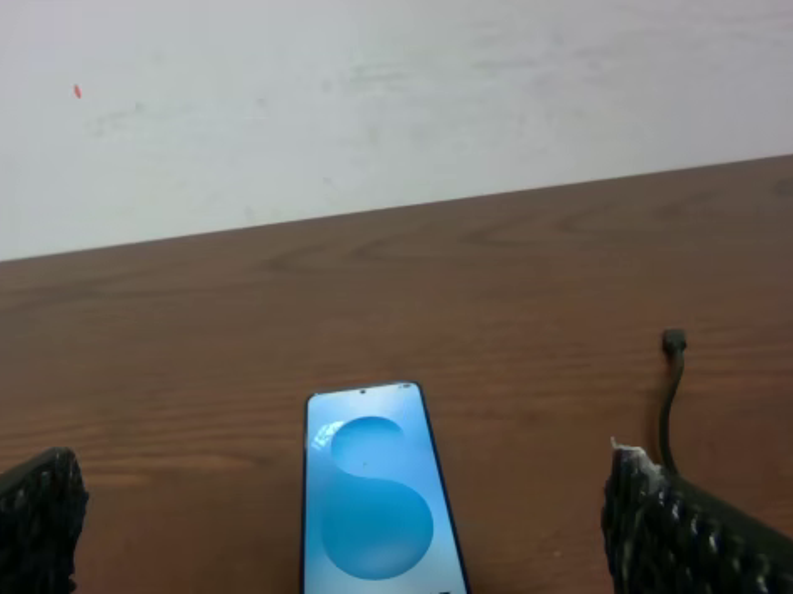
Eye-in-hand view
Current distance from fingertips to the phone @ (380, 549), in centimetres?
~18.3cm

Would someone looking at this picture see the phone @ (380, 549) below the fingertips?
yes

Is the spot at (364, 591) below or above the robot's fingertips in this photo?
below

